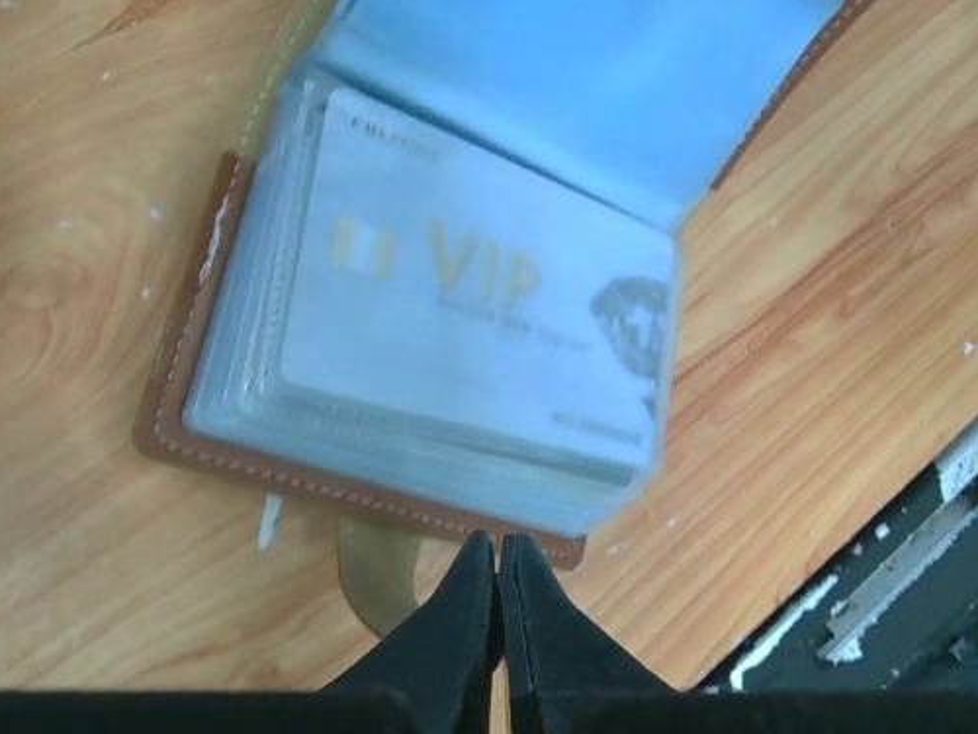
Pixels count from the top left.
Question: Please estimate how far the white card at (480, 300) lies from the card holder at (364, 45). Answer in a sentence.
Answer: I'd say 5.0 cm.

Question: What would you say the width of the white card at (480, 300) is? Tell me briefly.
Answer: Somewhere near 5.4 cm.

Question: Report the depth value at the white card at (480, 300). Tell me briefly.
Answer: Close to 16.8 cm.

